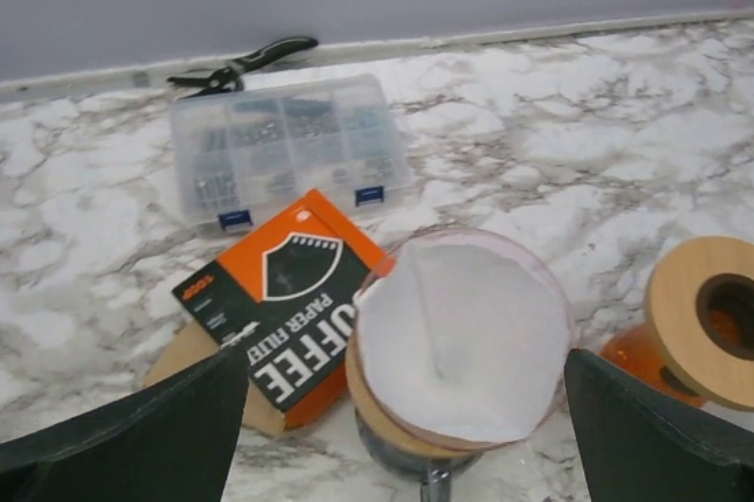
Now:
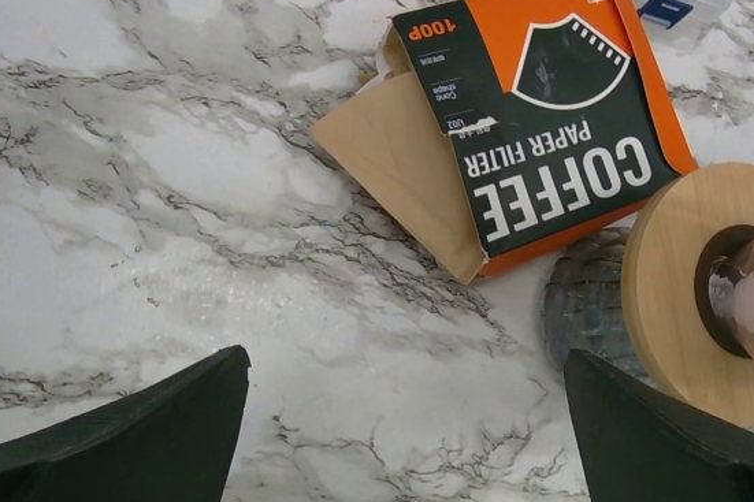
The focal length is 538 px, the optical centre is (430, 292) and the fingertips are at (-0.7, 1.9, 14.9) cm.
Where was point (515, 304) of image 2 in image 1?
[345, 433]
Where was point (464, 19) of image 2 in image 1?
[217, 270]
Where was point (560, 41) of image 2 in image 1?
[288, 253]
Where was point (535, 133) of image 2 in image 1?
[289, 317]
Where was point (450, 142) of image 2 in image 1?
[227, 351]
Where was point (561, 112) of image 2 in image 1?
[304, 296]
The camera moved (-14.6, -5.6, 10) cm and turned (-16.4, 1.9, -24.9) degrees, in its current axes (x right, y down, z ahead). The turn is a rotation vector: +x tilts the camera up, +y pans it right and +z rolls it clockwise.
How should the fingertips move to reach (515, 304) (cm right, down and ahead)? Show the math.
Same point in image 1: (345, 433)
Lens distortion: small
Without the rotation = (345, 433) rotated by (16.4, -1.9, 24.9) degrees = (311, 229)
Shift in x = 311 - 515 = -204 px
Pixels from centre = 311 - 430 = -119 px
Depth = (focal length · move right - pixels from centre · move ahead) / shift = (538 · (-14.6) - (-119) · 10) / (-204) = (-7854.8 - (-1190)) / (-204) = -6664.8 / (-204) = 32.7 cm
Right of the camera = (x - centre x) · depth / focal length = (515 - 430) · 32.7 / 538 = 5.2 cm
Down from the camera = (y - centre y) · depth / focal length = (304 - 292) · 32.7 / 538 = 0.7 cm
Offset = (right, down, depth) - fingertips = (5.2, 0.7, 32.7) - (-0.7, 1.9, 14.9) = (5.9, -1.2, 17.8) cm
Between the fingers? no
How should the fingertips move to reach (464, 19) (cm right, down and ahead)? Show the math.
Same point in image 1: (217, 270)
Lens distortion: small
Without the rotation = (217, 270) rotated by (16.4, -1.9, 24.9) degrees = (245, 10)
Shift in x = 245 - 464 = -219 px
Pixels from centre = 245 - 430 = -185 px
Depth = (focal length · move right - pixels from centre · move ahead) / shift = (538 · (-14.6) - (-185) · 10) / (-219) = (-7854.8 - (-1850)) / (-219) = -6004.8 / (-219) = 27.4 cm
Right of the camera = (x - centre x) · depth / focal length = (464 - 430) · 27.4 / 538 = 1.7 cm
Down from the camera = (y - centre y) · depth / focal length = (19 - 292) · 27.4 / 538 = -13.9 cm
Offset = (right, down, depth) - fingertips = (1.7, -13.9, 27.4) - (-0.7, 1.9, 14.9) = (2.4, -15.8, 12.5) cm
Between the fingers? no
